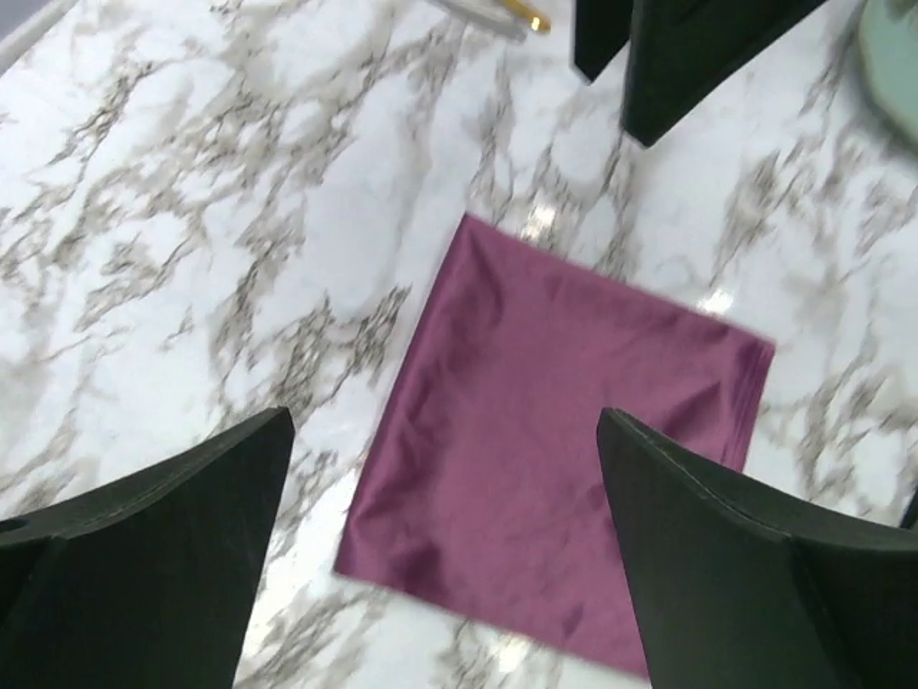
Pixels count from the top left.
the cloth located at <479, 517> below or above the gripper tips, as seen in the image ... below
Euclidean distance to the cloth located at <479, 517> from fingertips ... 0.233 m
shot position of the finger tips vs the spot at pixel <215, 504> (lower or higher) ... higher
